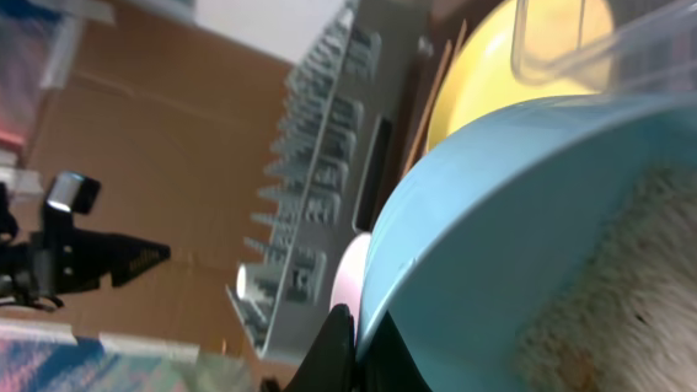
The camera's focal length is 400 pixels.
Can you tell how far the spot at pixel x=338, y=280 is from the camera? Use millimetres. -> About 438mm
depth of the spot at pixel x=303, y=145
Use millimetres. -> About 727mm
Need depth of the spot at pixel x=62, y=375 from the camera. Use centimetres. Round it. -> About 92cm
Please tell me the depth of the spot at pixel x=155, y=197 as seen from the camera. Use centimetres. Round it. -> About 100cm
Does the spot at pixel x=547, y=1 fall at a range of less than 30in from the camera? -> Yes
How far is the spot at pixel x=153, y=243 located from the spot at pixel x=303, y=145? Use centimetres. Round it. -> About 32cm
